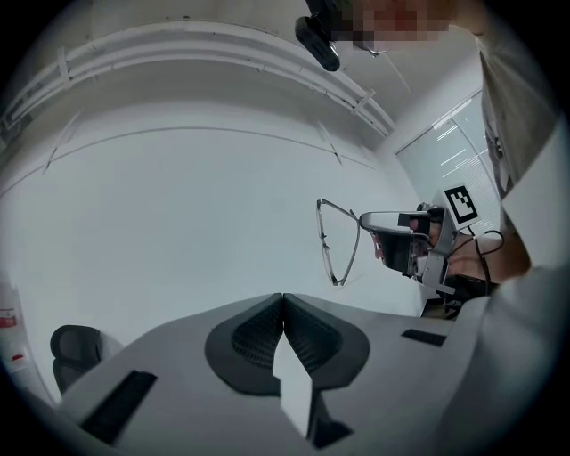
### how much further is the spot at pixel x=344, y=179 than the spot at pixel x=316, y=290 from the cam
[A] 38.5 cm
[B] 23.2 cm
A

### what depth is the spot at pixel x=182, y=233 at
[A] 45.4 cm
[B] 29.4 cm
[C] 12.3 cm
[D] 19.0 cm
A

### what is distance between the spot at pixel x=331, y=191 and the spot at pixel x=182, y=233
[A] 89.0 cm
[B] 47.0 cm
A

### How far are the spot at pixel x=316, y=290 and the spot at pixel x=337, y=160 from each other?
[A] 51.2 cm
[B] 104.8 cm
B

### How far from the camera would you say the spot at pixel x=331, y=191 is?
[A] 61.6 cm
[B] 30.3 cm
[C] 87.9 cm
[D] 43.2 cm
C

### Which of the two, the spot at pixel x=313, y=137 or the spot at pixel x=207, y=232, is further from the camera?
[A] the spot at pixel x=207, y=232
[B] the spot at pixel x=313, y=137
B

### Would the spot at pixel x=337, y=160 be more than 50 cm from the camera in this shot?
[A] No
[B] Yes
B

